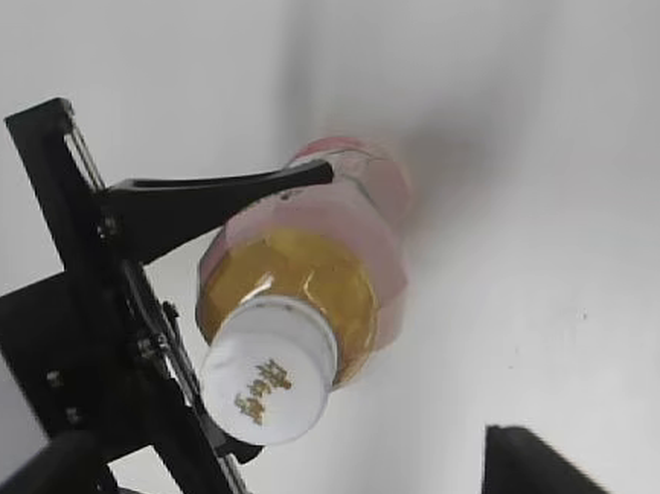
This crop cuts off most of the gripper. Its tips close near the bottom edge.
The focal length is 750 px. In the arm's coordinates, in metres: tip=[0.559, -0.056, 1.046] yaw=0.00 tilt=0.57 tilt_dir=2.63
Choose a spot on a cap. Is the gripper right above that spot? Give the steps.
Cap: pixel (270, 381)
Spot straight below the gripper: (558, 300)
Error right in the image ≈ -0.026 m
Error up in the image ≈ 0.006 m, ignoring height (the point only appears below the landing spot because of the viewpoint)
Image right, in the arm's axes = (cos(yaw), sin(yaw)) = (cos(0.00), sin(0.00)) = (1.000, 0.000)
Image up, in the arm's axes = (-sin(yaw), cos(yaw)) = (0.000, 1.000)
Move = error right × image right + error up × image up = -0.026 × (1.000, 0.000) + 0.006 × (0.000, 1.000) = (-0.026, 0.006) m
Target = tip + move = (0.559, -0.056) + (-0.026, 0.006) = (0.533, -0.050) m
Length of the move = √((-0.026)² + 0.006²) = 0.027 m
Lined up (within 0.02 m)? 0.027 ≥ 0.02, so no
